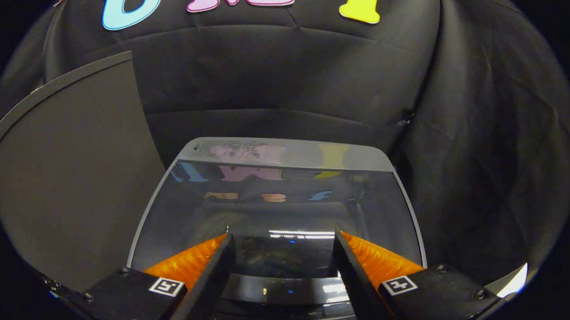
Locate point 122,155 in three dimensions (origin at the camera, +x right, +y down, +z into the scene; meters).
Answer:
(-0.214, -0.006, 0.206)

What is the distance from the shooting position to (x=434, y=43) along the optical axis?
51.1cm

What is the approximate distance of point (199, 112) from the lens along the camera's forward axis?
2.257 ft

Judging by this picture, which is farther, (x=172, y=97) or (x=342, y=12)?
(x=172, y=97)

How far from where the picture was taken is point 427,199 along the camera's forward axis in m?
0.704

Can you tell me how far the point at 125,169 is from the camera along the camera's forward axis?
0.702 feet

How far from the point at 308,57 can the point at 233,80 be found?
0.263 metres

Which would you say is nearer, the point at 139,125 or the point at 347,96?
the point at 139,125

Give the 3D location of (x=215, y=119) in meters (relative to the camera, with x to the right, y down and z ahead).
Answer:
(-0.256, -0.172, 0.714)

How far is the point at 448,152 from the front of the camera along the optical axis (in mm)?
590

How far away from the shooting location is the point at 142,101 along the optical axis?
62.5 centimetres

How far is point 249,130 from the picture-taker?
757 mm

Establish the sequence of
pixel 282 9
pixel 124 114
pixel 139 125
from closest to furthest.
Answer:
pixel 124 114 < pixel 139 125 < pixel 282 9

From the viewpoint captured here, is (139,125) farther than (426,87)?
No

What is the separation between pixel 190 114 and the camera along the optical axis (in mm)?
689

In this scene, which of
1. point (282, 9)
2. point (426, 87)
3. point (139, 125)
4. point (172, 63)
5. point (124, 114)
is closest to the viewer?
point (124, 114)

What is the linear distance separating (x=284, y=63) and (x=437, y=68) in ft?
1.960

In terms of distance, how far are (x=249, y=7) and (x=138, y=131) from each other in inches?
21.57

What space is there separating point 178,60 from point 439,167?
1.062 m

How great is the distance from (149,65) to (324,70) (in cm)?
62.2

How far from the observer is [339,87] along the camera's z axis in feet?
2.170

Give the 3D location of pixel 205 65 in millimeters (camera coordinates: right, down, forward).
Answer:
(-262, -357, 574)

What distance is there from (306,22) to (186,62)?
41.9cm
